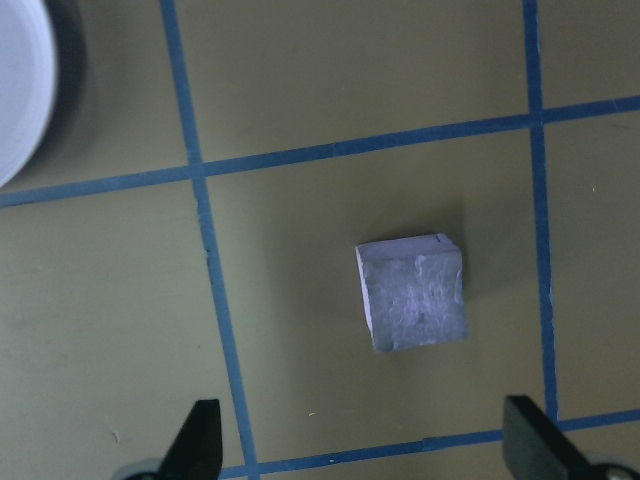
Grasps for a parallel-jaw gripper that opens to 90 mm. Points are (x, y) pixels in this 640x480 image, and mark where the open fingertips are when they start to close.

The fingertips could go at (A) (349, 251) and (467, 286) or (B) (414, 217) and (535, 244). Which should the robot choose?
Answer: A

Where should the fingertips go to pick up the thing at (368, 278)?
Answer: [[348, 295], [467, 280]]

